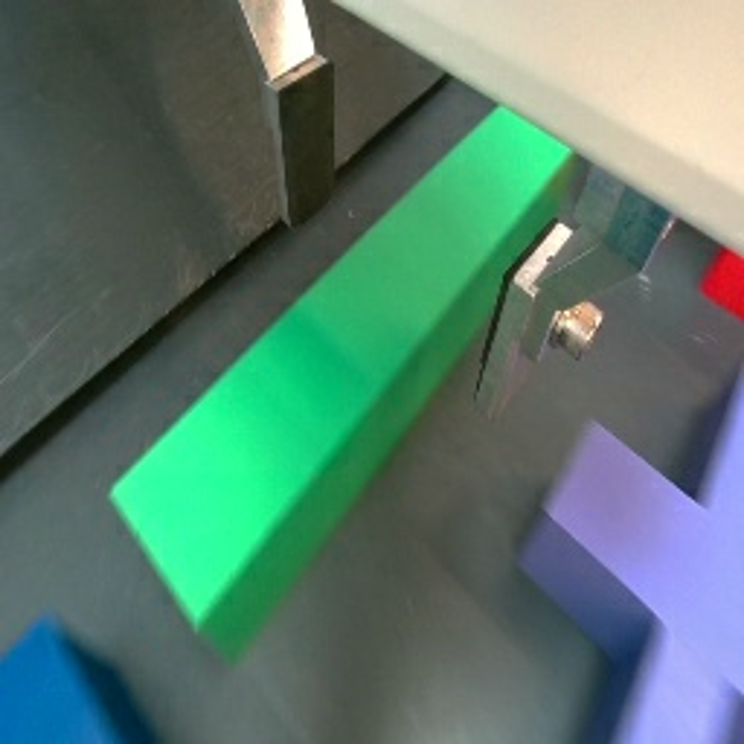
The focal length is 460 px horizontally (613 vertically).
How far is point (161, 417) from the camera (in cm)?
16.8
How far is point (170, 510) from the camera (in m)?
0.11
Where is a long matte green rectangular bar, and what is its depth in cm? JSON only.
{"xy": [236, 501], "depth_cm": 11.6}
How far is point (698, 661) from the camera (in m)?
0.11
